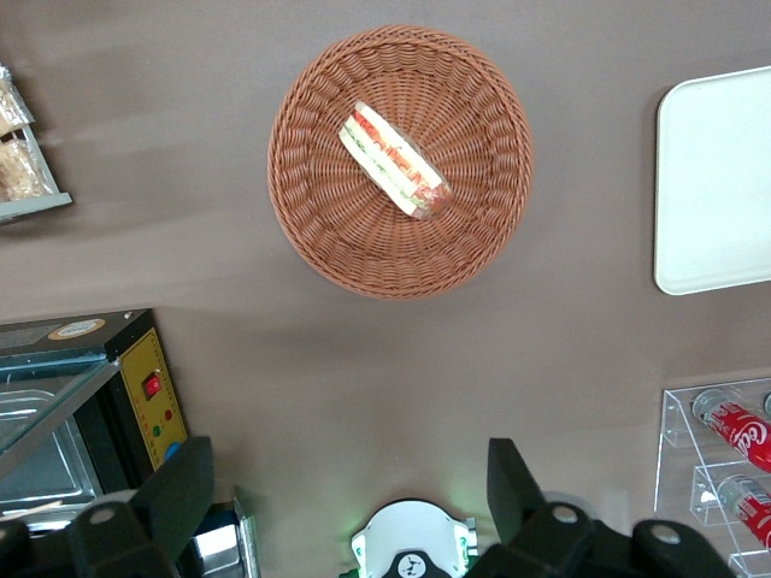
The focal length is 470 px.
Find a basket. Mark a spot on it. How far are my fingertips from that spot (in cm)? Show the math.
Where the fingertips would meet: pixel (354, 445), depth ≈ 16.3 cm
Basket: pixel (431, 84), depth ≈ 52.5 cm
Forward = object depth - fingertip depth = 52.5 - 16.3 = 36.2 cm
Right of the fingertips ≈ 6.1 cm
Down from the fingertips ≈ -29.0 cm
Distance = √(forward² + right² + down²) = √(36.2² + 6.1² + (-29.0)²) = 46.8 cm
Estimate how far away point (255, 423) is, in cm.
68.4
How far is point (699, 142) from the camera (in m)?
0.564
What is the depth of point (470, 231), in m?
0.576
